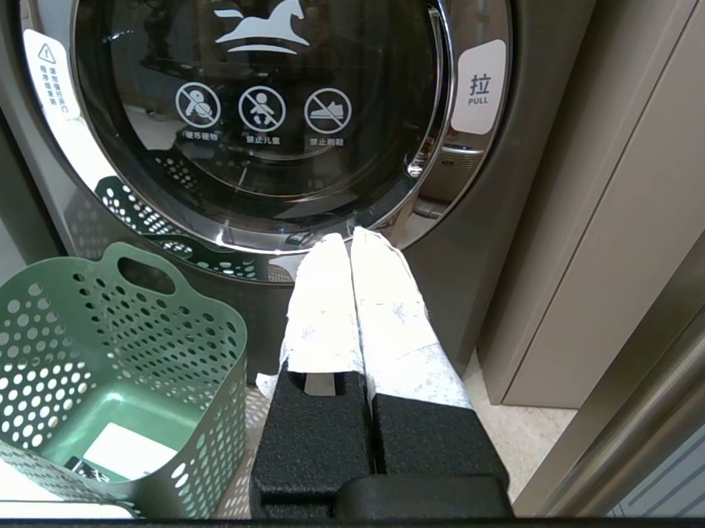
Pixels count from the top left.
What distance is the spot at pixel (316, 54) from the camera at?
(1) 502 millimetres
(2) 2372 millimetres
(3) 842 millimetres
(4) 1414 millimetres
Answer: 1
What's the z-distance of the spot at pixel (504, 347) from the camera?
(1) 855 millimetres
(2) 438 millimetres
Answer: 1
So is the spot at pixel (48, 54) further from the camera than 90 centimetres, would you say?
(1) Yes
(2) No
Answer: 2
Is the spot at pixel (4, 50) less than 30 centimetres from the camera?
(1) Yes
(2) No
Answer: 2
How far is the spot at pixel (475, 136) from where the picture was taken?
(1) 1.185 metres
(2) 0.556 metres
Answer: 2
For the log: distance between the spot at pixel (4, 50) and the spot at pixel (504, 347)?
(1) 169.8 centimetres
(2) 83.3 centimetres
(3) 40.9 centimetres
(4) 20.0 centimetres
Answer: 2
